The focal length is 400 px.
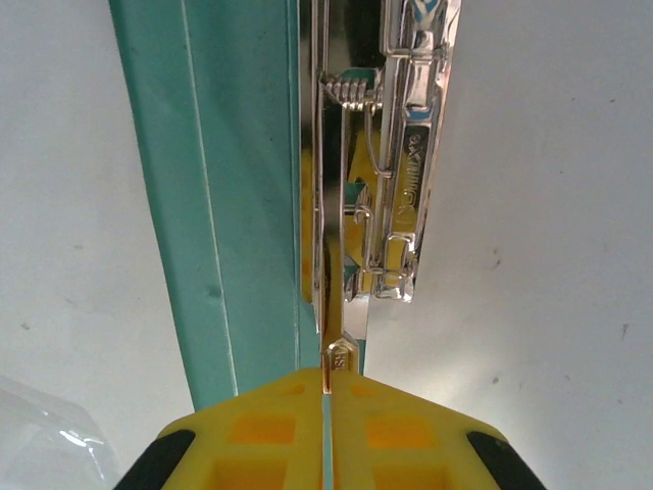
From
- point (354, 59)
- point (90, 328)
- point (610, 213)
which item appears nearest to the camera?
point (354, 59)

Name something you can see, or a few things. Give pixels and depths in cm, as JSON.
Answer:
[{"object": "clip", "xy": [400, 184], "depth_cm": 8.3}]

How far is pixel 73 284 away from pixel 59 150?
0.124ft

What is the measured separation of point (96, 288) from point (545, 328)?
0.125 m

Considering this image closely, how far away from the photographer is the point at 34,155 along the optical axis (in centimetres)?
9.1

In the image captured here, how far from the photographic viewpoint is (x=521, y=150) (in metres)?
0.088

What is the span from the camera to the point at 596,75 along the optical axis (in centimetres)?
8.0

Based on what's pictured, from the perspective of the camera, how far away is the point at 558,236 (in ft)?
0.320

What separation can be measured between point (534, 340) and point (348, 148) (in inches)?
3.16

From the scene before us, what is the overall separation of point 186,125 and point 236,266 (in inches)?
1.44

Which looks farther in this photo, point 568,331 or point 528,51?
point 568,331

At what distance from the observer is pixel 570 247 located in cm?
9.9

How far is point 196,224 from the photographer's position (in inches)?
3.86

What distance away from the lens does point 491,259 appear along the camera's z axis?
3.98 inches

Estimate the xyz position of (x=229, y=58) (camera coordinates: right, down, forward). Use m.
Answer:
(-0.019, -0.037, 0.080)

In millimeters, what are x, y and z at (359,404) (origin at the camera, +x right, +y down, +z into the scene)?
(6, 29, 72)

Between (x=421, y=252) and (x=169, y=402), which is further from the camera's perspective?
(x=169, y=402)

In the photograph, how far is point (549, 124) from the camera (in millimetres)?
85
